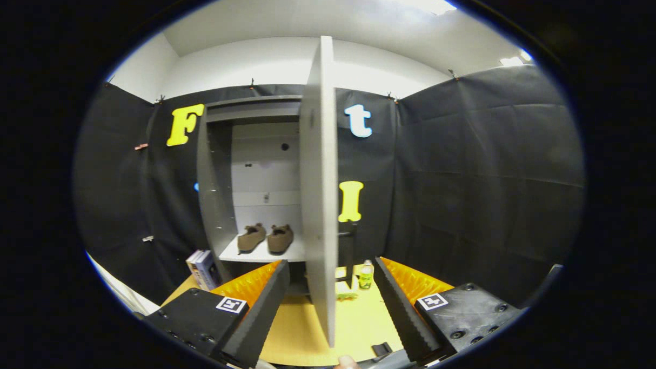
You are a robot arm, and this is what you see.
From this vantage point, how far off is the grey shoe cabinet seen at (x=219, y=193), in mm? Format: JSON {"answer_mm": 599}
Find the real distance, not the image one, between the pale packet seen at (x=343, y=290) and the grey shoe cabinet seen at (x=219, y=193). Measure in mm. Format: JSON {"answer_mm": 693}
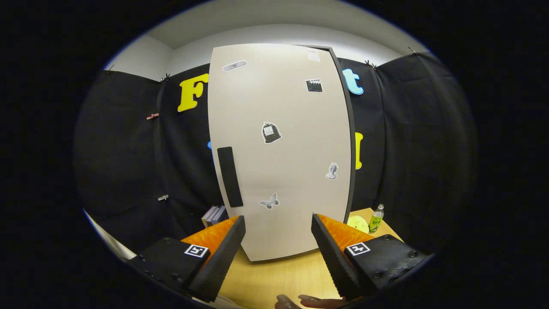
From this vantage point, how far off is the tall pale shoe cabinet seen at (x=281, y=150), in mm? Format: JSON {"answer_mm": 298}
Find the real distance, not the image one, between the dark vertical handle seen at (x=229, y=177) and the point at (x=391, y=205). Measure in mm. Format: JSON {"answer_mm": 1251}
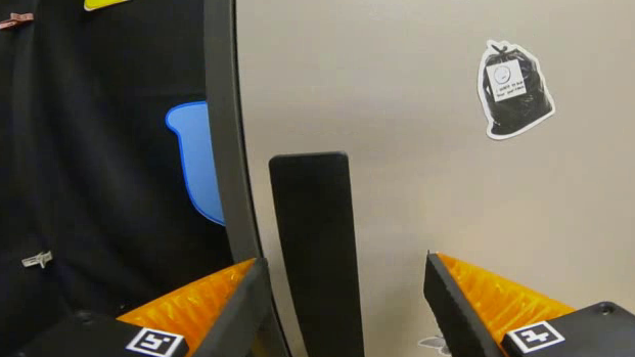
From this vantage point, how far off is the point at (x=89, y=122), in mm? Format: JSON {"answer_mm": 619}
Find the real distance, not the image one, between the point at (x=89, y=122) and the point at (x=150, y=8). Measure in mm. Format: JSON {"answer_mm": 315}
